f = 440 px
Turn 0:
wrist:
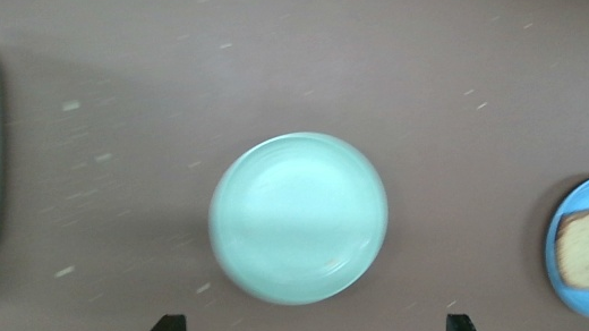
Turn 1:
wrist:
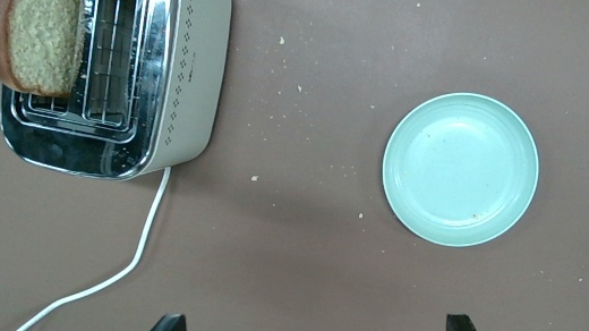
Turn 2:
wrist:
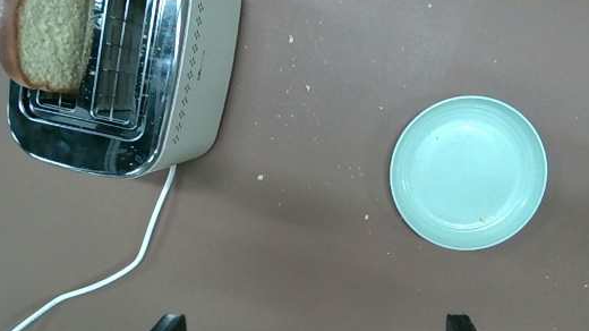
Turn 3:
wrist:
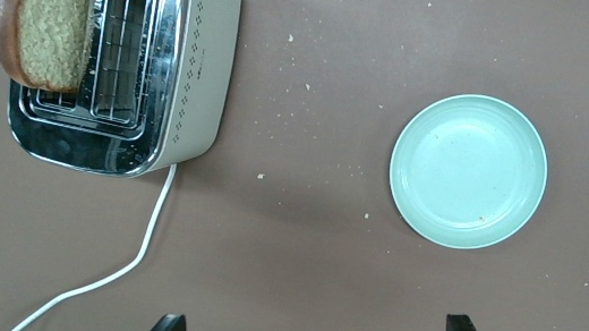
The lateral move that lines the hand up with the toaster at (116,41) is 20.5 cm to the left.
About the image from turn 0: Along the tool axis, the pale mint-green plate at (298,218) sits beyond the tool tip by 35.9 cm.
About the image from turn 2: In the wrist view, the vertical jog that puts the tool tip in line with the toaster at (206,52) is 14.6 cm up.
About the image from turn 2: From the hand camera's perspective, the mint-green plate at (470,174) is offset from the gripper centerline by 0.5 cm up.
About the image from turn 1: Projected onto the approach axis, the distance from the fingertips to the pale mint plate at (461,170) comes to 41.3 cm.
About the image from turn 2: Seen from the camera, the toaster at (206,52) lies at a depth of 46.0 cm.
